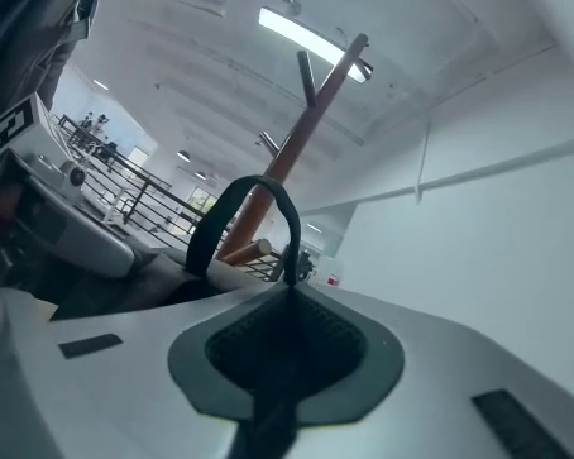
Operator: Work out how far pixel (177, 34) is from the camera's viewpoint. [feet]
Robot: 6.5 feet
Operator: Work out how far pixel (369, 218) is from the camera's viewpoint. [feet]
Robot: 6.9 feet
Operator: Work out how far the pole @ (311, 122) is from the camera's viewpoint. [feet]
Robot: 1.0 feet
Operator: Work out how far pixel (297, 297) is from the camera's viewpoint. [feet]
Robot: 0.3 feet
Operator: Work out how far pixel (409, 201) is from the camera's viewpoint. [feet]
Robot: 5.2 feet
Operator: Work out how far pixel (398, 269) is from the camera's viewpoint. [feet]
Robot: 4.7 feet
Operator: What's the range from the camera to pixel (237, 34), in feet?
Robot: 5.8 feet
